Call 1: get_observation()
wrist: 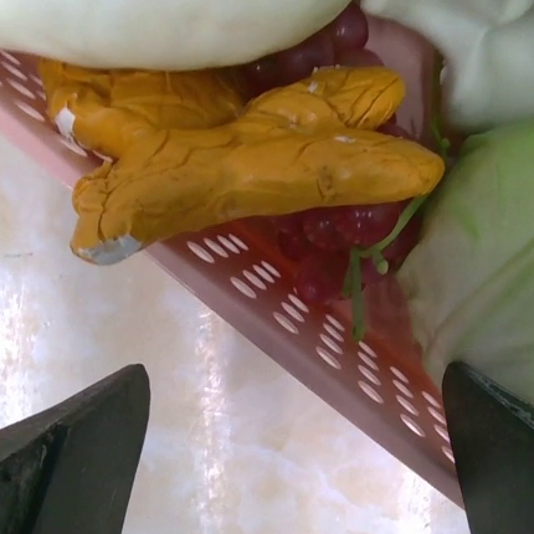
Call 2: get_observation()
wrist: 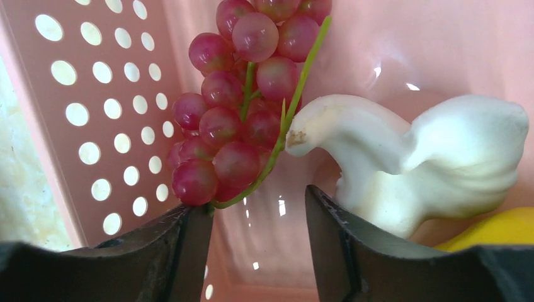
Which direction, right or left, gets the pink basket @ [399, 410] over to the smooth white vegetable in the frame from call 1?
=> Left.
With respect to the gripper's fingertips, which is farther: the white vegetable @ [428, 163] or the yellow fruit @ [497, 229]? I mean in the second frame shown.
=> The yellow fruit.
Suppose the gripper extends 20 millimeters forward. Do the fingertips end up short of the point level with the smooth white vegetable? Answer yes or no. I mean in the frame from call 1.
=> Yes.
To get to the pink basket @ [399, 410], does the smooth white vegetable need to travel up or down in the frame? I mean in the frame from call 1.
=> Down.
